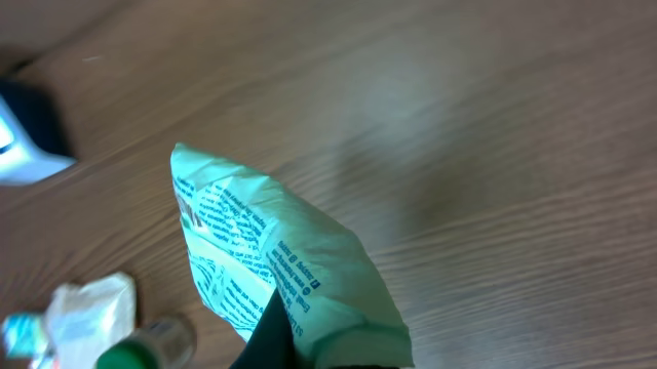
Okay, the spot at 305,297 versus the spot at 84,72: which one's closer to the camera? Looking at the spot at 305,297 and the spot at 84,72, the camera sits closer to the spot at 305,297.
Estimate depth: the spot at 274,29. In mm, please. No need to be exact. Relative to the camera, the spot at 274,29 sits at a depth of 363 mm.
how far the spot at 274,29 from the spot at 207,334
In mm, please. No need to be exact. As the crow flies, the spot at 274,29 to the spot at 207,334 is 372 mm.
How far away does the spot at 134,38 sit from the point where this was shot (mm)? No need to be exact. Seen from the camera, the spot at 134,38 lies at a depth of 407 mm.
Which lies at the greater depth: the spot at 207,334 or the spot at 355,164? Of the spot at 207,334 and the spot at 355,164, the camera is farther from the spot at 207,334.
